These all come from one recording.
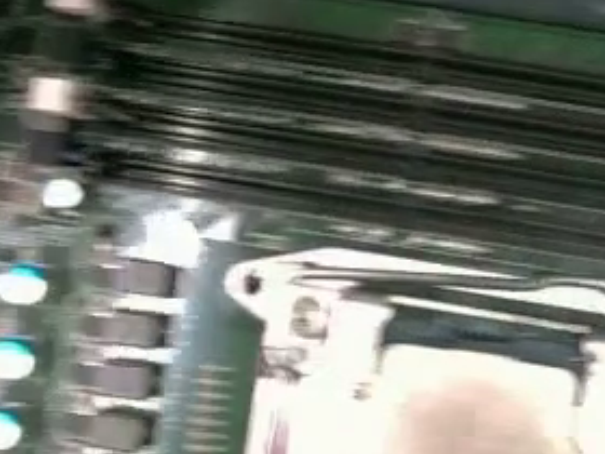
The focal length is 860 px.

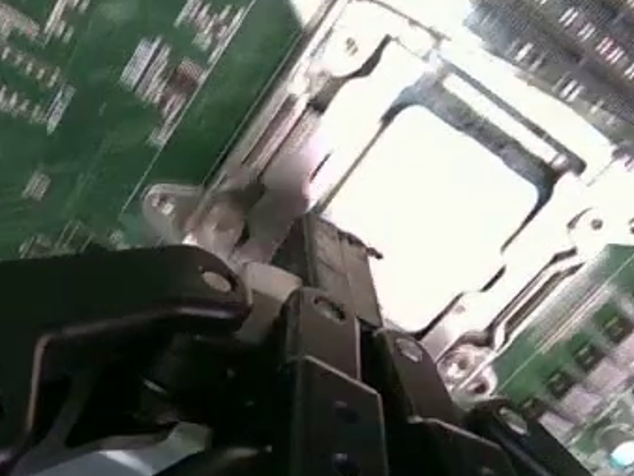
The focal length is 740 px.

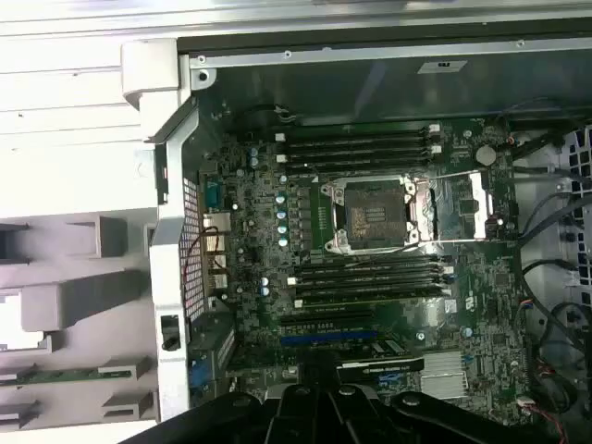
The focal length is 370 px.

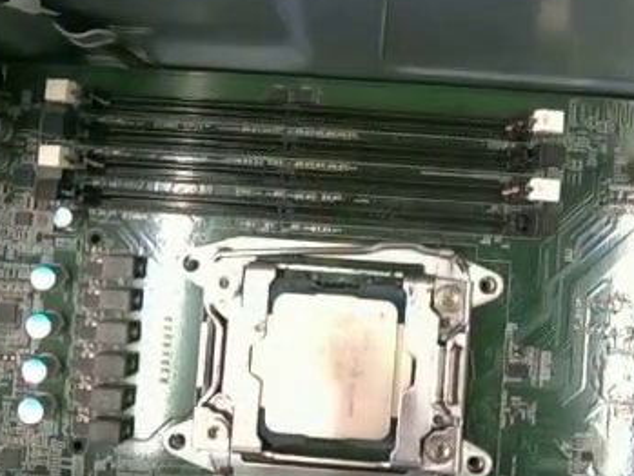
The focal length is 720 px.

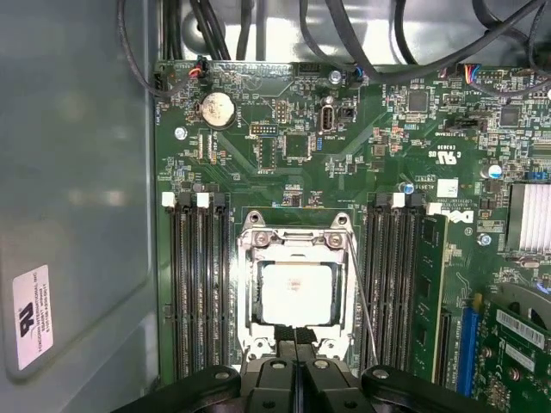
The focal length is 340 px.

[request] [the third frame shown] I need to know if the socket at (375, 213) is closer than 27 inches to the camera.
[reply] Yes.
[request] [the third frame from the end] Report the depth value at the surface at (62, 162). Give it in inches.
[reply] 14.7 inches.
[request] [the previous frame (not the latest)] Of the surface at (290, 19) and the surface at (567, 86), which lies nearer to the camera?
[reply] The surface at (290, 19).
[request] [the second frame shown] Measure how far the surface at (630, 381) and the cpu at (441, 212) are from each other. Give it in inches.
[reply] 3.2 inches.
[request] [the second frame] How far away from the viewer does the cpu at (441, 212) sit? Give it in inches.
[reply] 6.5 inches.
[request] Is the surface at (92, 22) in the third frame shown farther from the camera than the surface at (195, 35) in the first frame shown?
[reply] Yes.
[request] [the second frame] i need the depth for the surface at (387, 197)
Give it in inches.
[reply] 6.4 inches.
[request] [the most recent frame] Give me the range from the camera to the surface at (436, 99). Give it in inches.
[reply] 8.3 inches.
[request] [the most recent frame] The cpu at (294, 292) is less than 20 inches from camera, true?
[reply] Yes.
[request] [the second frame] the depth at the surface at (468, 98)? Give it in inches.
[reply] 6.3 inches.
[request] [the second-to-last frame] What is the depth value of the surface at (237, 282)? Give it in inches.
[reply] 9.1 inches.
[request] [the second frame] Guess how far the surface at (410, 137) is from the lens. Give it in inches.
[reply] 6.2 inches.
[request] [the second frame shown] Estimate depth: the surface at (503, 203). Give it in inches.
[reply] 6.6 inches.
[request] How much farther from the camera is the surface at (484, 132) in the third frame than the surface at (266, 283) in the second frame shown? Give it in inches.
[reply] 9.4 inches.
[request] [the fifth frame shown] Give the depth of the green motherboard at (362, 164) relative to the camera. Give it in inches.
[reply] 8.5 inches.
